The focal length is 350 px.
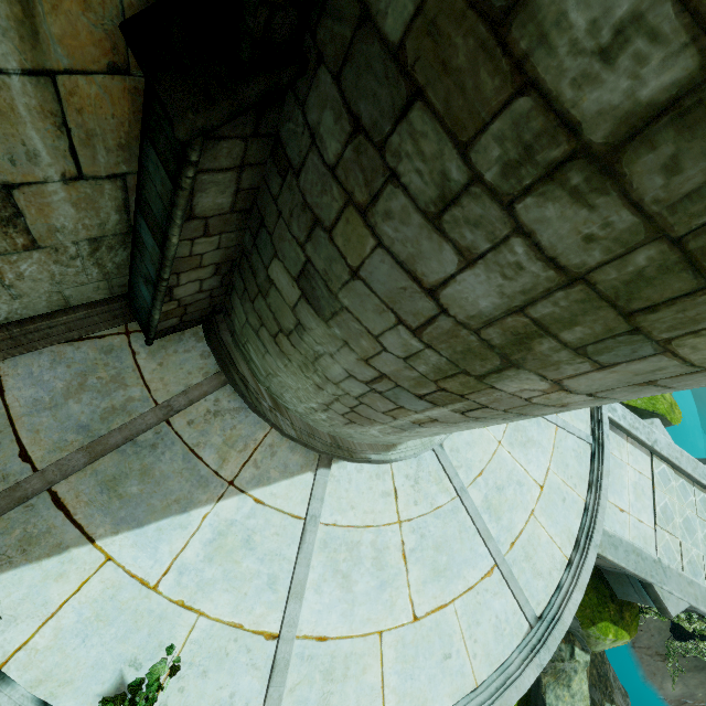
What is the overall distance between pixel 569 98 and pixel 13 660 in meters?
6.48

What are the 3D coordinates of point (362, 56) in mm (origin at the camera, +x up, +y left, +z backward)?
(1536, -49, -1831)

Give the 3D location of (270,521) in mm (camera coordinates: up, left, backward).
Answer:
(-2463, 1203, -5168)

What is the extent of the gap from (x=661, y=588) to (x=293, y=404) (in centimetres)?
979

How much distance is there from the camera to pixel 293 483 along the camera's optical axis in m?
5.48

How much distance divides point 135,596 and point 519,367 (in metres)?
5.05

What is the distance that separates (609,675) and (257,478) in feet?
46.1

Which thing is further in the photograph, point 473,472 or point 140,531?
point 473,472

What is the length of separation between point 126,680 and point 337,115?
236 inches

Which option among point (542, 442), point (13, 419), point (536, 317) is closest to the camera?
point (536, 317)

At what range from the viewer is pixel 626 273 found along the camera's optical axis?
66.2 inches

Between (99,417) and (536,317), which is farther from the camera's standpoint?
(99,417)

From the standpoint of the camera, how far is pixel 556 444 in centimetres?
840

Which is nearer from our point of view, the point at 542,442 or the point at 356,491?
the point at 356,491

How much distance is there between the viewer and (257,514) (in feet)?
16.8

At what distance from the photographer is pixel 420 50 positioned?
1.60m

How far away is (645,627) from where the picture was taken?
1396cm

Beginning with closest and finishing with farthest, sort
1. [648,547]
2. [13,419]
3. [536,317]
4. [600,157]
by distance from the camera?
[600,157], [536,317], [13,419], [648,547]

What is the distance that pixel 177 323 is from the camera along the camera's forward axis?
5.12 m

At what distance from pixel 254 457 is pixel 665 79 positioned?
5481 mm

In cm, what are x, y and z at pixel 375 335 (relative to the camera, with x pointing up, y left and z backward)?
(15, -19, -302)

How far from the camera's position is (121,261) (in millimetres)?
4391

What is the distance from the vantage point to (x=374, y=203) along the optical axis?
7.25ft
